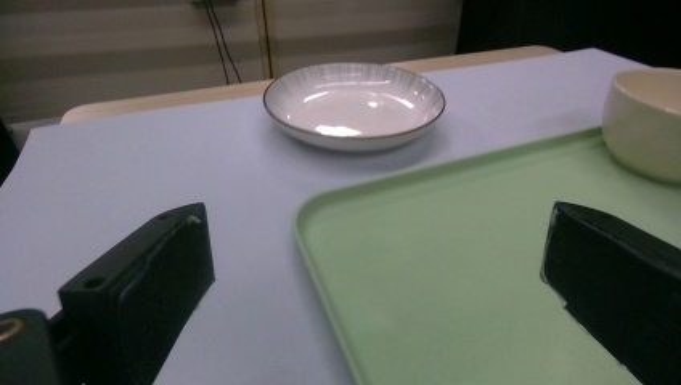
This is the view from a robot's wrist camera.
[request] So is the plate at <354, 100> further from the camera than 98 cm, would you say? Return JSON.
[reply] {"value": false}
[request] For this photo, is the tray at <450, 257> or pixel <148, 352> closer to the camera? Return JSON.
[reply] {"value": "pixel <148, 352>"}
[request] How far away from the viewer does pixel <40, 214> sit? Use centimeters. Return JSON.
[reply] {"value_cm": 26.1}
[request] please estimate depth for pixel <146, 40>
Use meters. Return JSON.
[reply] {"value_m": 1.273}
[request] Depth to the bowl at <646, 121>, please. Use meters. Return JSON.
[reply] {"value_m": 0.269}
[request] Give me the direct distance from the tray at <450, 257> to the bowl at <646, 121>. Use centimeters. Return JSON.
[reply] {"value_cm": 19.7}
